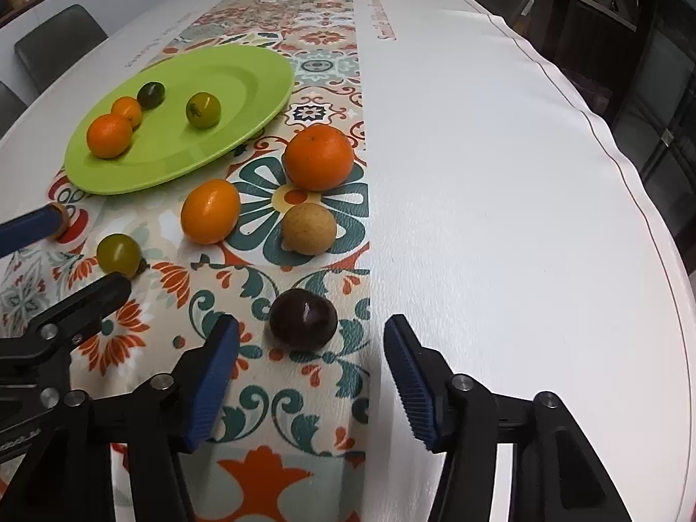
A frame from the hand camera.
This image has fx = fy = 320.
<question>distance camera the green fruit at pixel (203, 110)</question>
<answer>It's 21.2 cm away.</answer>
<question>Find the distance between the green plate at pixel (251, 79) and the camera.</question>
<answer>Estimated at 26.1 cm.</answer>
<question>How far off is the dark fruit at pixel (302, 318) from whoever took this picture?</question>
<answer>Approximately 12.6 cm.</answer>
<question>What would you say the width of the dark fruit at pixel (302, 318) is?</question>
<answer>About 2.9 cm across.</answer>
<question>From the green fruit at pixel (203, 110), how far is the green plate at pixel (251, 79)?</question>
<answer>7.4 cm</answer>
